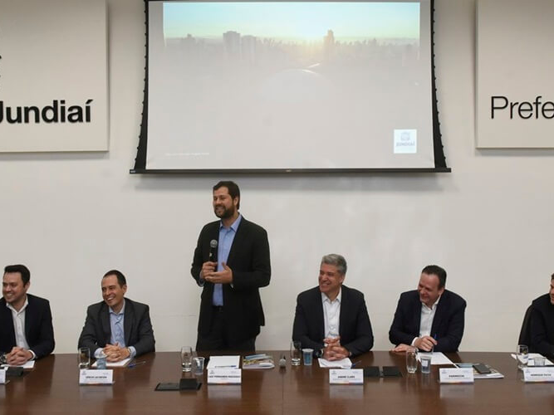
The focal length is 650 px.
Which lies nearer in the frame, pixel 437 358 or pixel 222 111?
pixel 437 358

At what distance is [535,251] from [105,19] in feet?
12.6

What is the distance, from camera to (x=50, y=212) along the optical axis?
5185 mm

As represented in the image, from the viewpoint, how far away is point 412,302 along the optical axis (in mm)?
4169

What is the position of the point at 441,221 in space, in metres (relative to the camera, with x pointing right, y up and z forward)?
(1.31, -0.11, 5.18)

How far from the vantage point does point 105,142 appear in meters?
5.10

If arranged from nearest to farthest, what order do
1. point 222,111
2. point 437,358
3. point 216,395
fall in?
1. point 216,395
2. point 437,358
3. point 222,111

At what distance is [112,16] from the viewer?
516 cm

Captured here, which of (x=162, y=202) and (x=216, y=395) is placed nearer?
(x=216, y=395)

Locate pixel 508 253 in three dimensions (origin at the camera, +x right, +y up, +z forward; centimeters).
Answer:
(184, -37, 518)

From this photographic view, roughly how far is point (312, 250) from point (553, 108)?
7.13 ft

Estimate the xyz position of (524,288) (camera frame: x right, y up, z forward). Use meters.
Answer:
(1.97, -0.64, 5.18)

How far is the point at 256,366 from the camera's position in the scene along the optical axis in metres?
3.43

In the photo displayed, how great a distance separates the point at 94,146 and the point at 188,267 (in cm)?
121

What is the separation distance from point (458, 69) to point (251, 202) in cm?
195

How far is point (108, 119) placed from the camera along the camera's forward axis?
5135mm

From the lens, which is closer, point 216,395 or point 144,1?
point 216,395

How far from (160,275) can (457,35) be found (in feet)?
9.94

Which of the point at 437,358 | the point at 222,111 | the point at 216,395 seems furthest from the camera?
the point at 222,111

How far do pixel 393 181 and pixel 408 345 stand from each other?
5.40 feet

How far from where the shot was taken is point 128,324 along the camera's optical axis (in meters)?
3.96

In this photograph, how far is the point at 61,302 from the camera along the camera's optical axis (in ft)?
17.1

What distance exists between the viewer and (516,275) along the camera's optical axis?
5178mm
